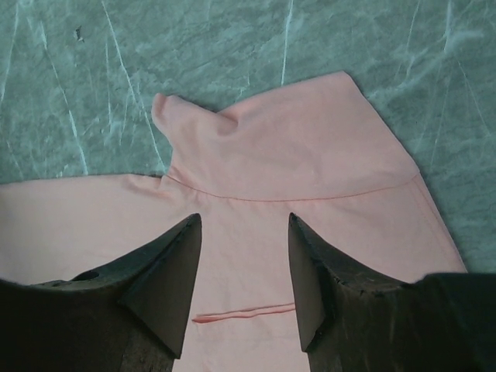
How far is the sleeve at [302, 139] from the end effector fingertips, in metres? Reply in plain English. The sleeve at [302, 139] sits 0.131 m from the gripper's fingertips.
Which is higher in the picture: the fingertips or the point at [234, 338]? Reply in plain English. In the picture, the fingertips appear higher than the point at [234, 338].
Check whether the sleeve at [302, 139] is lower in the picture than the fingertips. No.
